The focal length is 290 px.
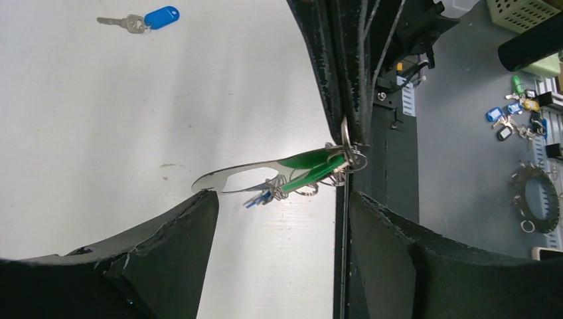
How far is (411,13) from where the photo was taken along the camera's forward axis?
405 millimetres

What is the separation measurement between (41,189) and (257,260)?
24.9 cm

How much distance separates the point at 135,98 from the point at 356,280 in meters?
0.381

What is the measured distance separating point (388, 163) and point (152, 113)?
1.172 ft

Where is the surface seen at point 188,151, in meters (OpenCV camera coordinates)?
(-0.121, -0.013, 0.360)

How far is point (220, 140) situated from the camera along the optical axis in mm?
377

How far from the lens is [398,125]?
0.492 m

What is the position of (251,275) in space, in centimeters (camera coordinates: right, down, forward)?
(-4.1, 14.0, 35.5)

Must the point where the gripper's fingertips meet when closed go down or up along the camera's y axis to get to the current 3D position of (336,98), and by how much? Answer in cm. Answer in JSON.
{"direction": "up", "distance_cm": 4.2}

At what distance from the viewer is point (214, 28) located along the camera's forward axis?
409 mm

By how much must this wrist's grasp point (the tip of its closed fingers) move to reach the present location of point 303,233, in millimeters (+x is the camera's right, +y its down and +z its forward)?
(26, 78, 241)

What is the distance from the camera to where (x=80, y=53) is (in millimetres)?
340

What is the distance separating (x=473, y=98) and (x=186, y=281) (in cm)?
66.4

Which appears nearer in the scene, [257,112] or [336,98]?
[336,98]

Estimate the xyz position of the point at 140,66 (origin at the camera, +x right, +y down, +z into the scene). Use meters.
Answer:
(-0.183, -0.120, 0.361)

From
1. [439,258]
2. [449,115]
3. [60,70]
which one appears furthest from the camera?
[449,115]

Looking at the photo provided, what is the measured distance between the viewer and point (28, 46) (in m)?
0.322

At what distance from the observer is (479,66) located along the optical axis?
0.616 m

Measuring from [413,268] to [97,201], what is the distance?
340 mm

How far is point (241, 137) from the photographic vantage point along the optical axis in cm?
38.9

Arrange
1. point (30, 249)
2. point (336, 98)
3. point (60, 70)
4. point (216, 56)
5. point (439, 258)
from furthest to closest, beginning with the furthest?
1. point (216, 56)
2. point (60, 70)
3. point (30, 249)
4. point (336, 98)
5. point (439, 258)

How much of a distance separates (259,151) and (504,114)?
55.1cm

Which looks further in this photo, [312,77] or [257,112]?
[312,77]

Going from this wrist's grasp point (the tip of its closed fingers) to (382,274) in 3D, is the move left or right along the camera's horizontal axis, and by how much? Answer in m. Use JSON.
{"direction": "right", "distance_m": 0.035}

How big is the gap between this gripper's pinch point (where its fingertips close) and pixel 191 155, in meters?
0.242

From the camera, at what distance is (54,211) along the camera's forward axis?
29.8 cm

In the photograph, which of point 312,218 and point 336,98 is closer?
point 336,98
